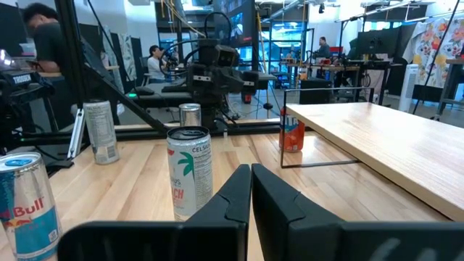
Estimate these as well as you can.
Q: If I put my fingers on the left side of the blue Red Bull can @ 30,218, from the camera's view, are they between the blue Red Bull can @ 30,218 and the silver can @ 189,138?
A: No.
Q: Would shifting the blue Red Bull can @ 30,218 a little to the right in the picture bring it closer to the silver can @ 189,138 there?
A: Yes.
